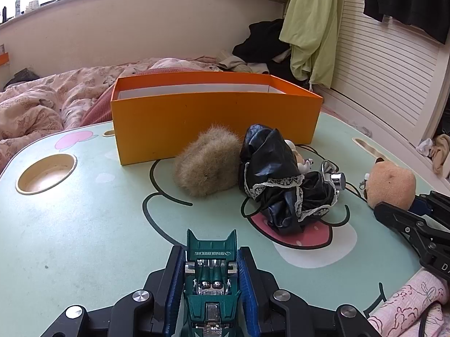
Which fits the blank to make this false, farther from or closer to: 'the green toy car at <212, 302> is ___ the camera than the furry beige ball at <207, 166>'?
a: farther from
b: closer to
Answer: a: farther from
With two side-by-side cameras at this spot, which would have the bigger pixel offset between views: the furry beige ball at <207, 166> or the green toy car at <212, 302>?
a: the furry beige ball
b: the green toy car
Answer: b: the green toy car
